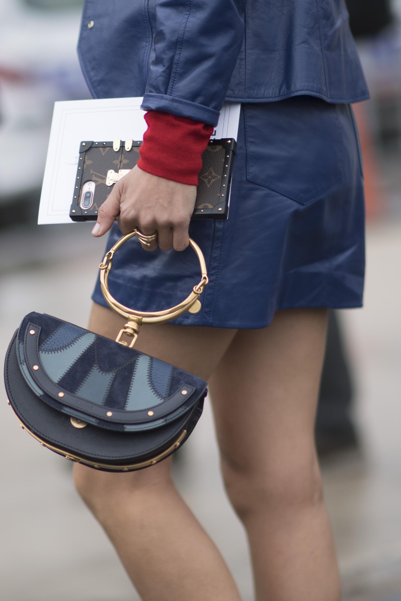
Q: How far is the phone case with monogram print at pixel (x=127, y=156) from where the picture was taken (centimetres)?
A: 110.2 centimetres
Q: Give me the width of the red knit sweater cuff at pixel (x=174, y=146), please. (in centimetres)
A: 8.4 centimetres
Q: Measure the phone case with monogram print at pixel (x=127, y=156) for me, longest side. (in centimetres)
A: 16.5 centimetres
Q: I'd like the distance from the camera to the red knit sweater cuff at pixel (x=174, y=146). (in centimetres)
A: 102.3 centimetres
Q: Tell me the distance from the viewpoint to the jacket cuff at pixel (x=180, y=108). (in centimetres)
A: 101.6 centimetres
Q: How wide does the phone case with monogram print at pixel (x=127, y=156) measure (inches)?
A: 3.9 inches
